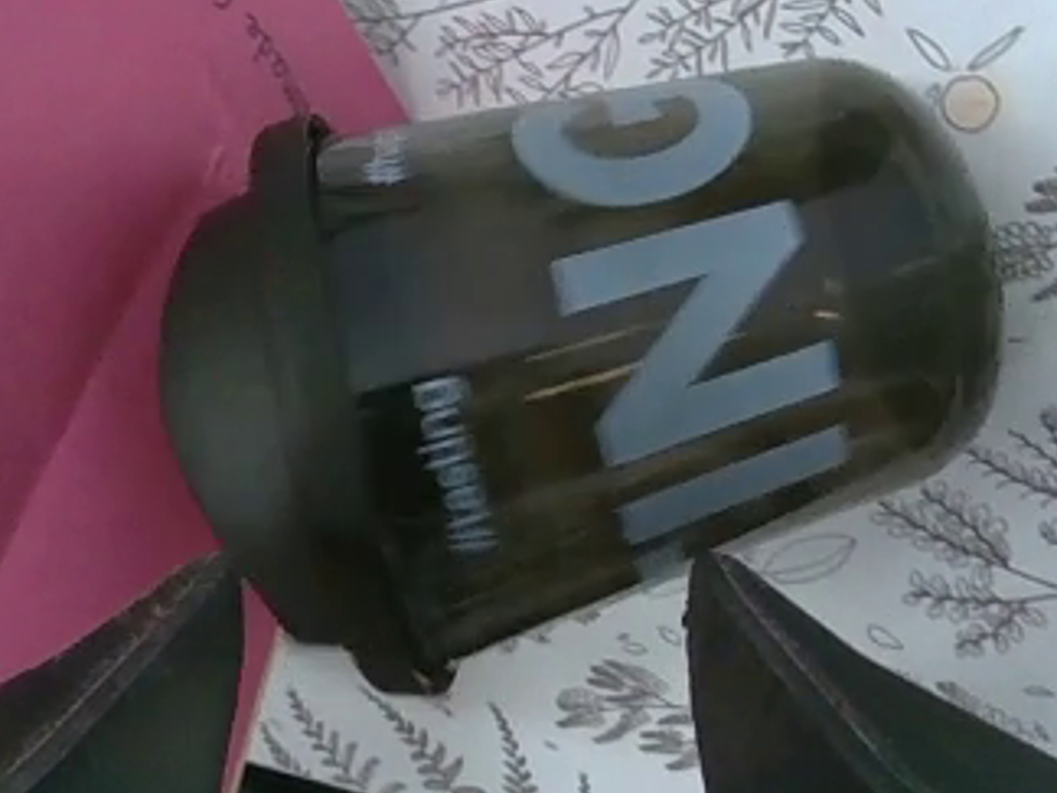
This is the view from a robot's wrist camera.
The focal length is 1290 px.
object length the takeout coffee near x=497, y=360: 117 mm
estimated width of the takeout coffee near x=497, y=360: 68 mm
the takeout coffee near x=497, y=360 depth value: 157 mm
